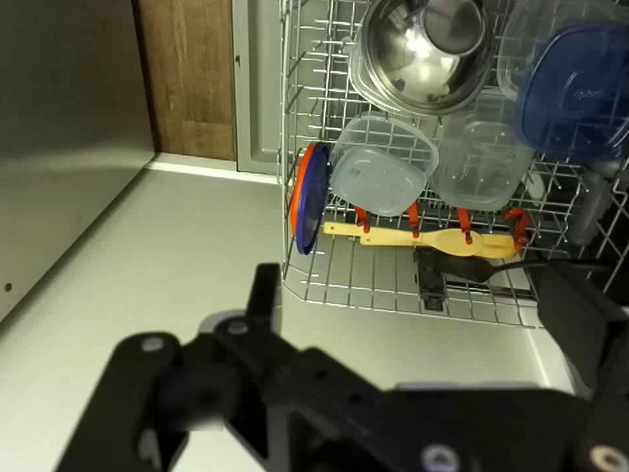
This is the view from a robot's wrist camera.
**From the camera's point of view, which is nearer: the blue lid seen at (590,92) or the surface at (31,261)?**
The blue lid seen at (590,92).

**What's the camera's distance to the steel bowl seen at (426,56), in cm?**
Approximately 65.0 centimeters.

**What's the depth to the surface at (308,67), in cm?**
Approximately 82.0 centimeters.

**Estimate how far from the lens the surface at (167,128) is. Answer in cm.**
Approximately 149.9 centimeters.

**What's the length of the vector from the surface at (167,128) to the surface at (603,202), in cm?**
Approximately 121.5 centimeters.

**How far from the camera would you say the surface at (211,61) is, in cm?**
Approximately 139.1 centimeters.

